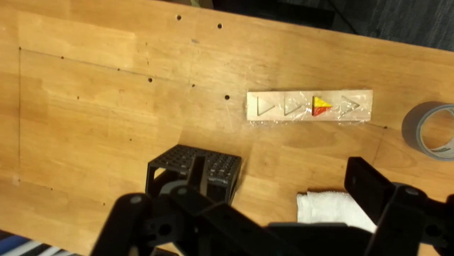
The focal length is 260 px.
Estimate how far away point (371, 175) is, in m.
0.13
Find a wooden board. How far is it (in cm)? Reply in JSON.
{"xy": [271, 106], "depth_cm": 47.6}
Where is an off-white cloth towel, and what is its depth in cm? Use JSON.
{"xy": [330, 206], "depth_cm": 48.7}
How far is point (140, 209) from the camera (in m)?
0.10
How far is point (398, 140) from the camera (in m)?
0.47
